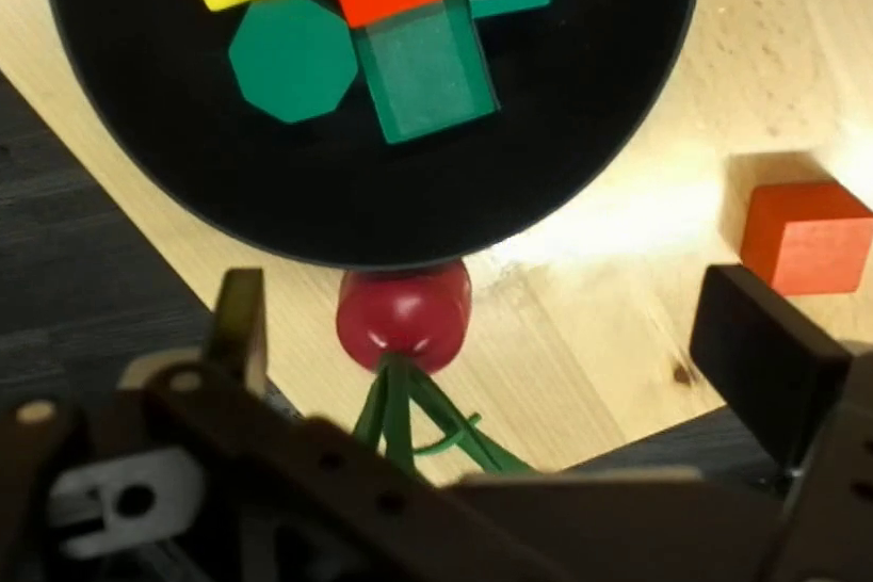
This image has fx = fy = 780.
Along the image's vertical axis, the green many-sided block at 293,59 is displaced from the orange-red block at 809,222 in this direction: up.
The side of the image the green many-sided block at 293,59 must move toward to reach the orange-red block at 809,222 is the right.
